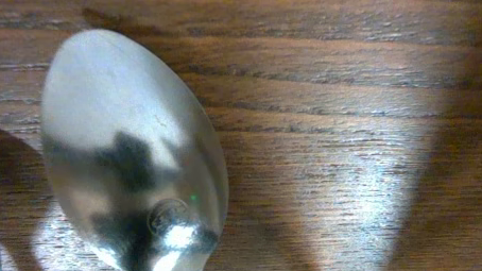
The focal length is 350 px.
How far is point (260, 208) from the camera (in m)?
0.080
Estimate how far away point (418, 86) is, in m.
0.065
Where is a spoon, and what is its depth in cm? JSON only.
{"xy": [135, 165], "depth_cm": 6.2}
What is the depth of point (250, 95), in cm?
6.4
